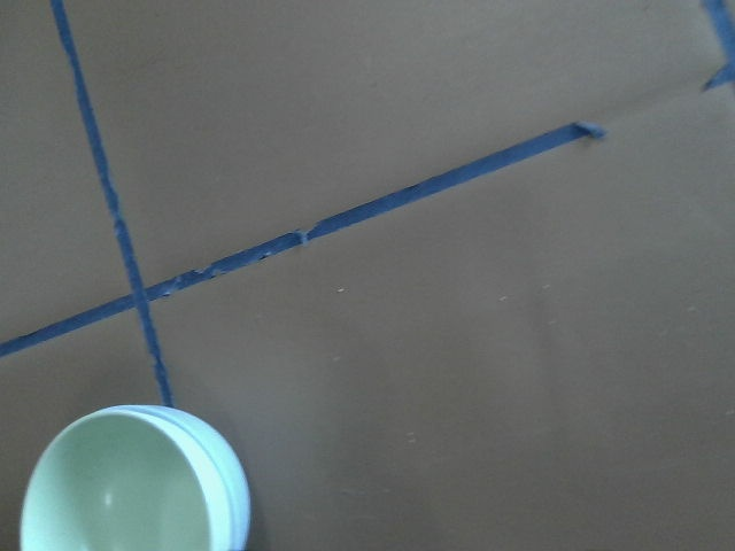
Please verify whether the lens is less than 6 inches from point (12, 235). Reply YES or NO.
NO.
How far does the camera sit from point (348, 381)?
13.4 inches.
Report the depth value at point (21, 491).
15.3 inches.
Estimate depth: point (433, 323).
12.9 inches.
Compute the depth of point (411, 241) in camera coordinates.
13.1 inches.
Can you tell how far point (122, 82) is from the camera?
14.9 inches.
